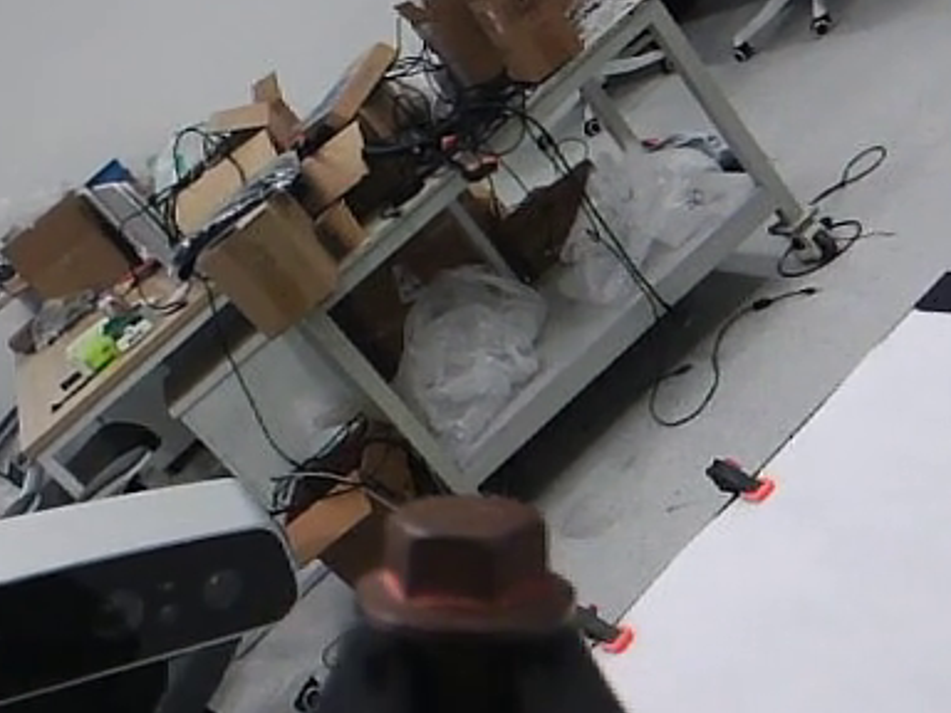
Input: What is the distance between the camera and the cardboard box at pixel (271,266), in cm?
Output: 241.9
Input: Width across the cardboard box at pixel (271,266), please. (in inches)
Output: 8.4
